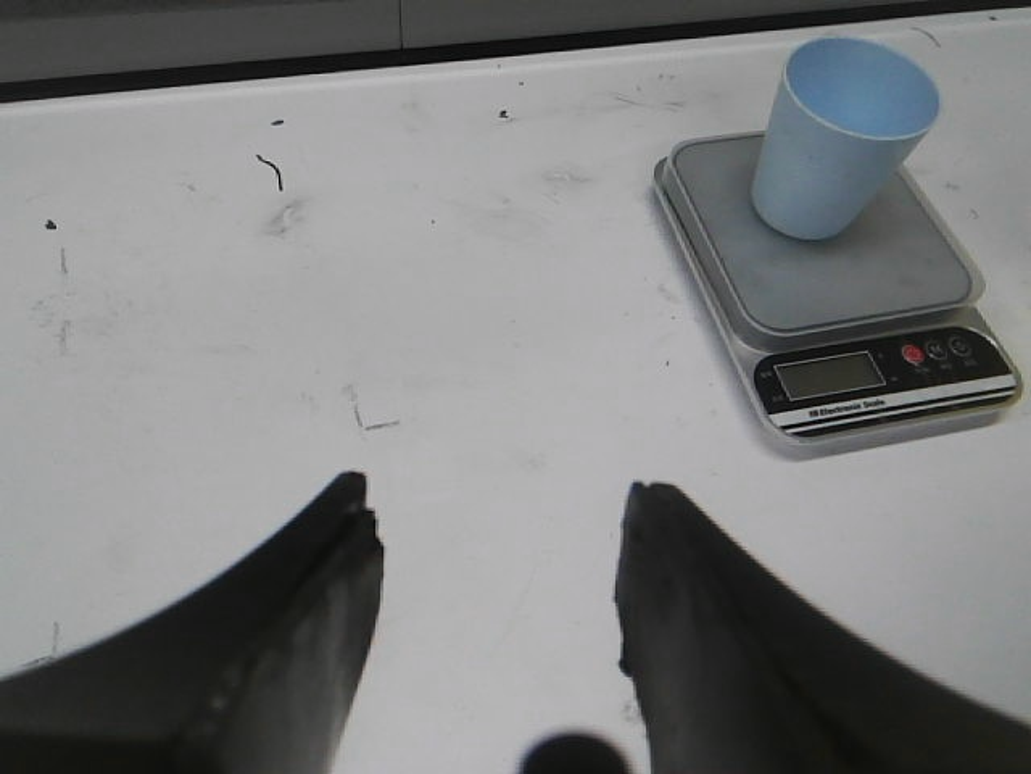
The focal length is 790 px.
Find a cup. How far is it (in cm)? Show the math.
Location: (854, 105)
Edge pixels: (771, 108), (895, 170)
Size in the image = sqrt((895 - 771)**2 + (170 - 108)**2) = 139 px
Actual size ~ 6.6 cm
Depth = focal length * actual size / size in the image = 790 * 6.6 / 139 = 37.5 cm
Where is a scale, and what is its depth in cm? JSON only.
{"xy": [861, 345], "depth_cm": 41.5}
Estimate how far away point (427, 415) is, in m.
0.398
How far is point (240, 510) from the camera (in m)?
0.364
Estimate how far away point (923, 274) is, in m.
0.429
